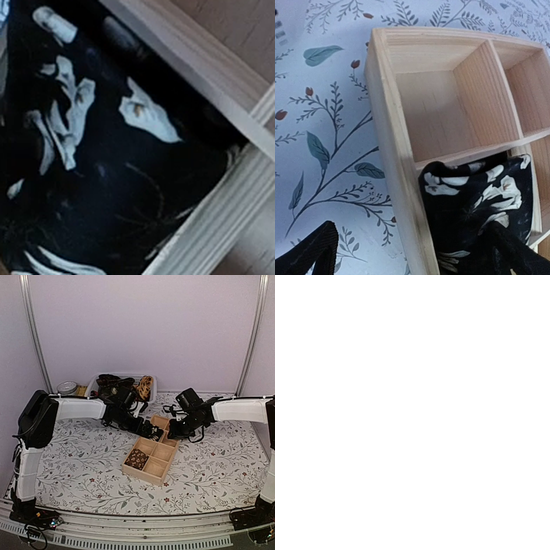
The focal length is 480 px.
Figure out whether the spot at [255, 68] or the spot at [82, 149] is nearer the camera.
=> spot at [82, 149]
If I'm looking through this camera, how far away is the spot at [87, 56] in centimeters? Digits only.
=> 10.4
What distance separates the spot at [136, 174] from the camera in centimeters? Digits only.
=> 10.0
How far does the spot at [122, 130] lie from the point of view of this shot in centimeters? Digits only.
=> 10.0
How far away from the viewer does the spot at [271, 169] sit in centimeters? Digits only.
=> 9.9
